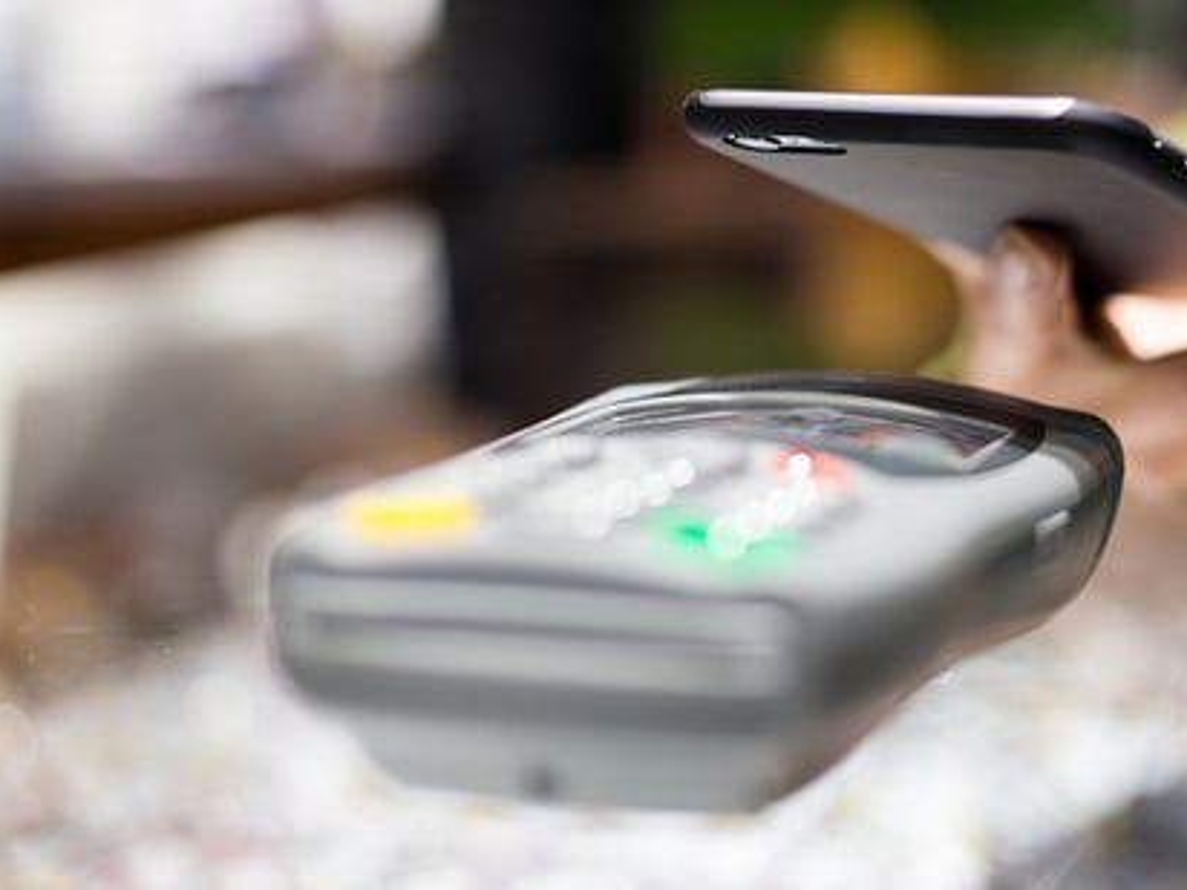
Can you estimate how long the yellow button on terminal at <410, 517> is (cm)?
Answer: Around 1.8 cm long.
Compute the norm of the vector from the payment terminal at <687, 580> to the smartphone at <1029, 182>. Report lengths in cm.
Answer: Just about 15.0 cm.
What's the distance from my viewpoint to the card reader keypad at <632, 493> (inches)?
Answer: Depth: 17.7 in.
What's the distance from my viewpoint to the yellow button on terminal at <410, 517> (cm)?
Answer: It's 43.9 cm away.
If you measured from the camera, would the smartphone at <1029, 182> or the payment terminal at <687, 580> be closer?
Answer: The payment terminal is the nearer one.
